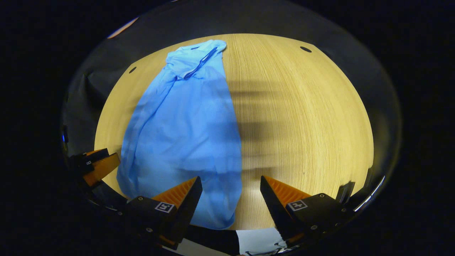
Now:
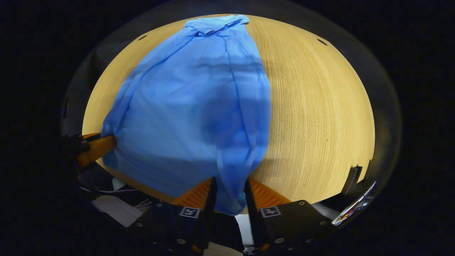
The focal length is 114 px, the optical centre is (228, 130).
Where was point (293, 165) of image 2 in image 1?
hidden
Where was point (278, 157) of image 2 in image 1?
[251, 193]
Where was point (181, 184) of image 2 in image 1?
hidden
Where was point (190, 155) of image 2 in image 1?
hidden
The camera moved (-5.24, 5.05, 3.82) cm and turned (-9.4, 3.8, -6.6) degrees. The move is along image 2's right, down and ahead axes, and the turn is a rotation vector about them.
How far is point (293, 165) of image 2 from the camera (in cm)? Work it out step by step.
Match in image 1: hidden, so can't triangulate
Estimated depth: about 13.5 cm
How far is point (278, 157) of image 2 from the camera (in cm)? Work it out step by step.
Match in image 1: (251, 193)
Lens distortion: too large to triangulate
Estimated depth: about 13.8 cm
